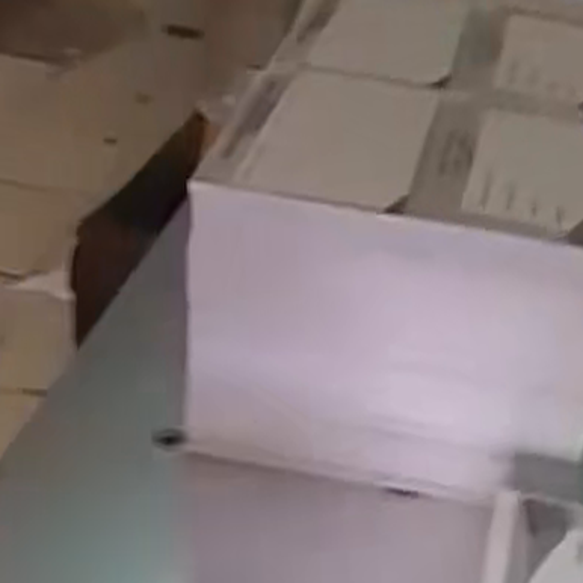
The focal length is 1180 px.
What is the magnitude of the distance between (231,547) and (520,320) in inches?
9.29

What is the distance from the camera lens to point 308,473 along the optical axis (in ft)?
2.169

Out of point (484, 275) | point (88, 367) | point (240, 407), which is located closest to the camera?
point (484, 275)

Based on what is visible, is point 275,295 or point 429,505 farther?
point 429,505

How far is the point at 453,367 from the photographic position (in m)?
0.593

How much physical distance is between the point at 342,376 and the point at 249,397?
56 mm

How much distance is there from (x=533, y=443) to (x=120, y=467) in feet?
0.780

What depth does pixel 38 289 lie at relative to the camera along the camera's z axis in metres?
2.203

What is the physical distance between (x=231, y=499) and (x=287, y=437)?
60 millimetres

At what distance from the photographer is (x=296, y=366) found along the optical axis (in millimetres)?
614

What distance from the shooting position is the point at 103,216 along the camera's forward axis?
108.5 centimetres

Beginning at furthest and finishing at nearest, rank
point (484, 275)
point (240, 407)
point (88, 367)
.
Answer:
point (88, 367) → point (240, 407) → point (484, 275)

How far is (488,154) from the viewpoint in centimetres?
63.5

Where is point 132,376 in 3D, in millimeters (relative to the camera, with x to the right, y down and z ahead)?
(-92, 49, 708)

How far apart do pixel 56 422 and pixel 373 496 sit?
7.63 inches

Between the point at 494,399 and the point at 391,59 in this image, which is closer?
the point at 494,399

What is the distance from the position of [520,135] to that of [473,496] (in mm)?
200

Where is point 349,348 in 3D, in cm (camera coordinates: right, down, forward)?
(2.9, 2.8, 59.5)

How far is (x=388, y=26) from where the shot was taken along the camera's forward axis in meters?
0.701

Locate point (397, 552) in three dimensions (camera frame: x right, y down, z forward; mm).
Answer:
(60, 147, 674)

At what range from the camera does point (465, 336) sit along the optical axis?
1.897 feet

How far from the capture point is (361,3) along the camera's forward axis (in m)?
0.724
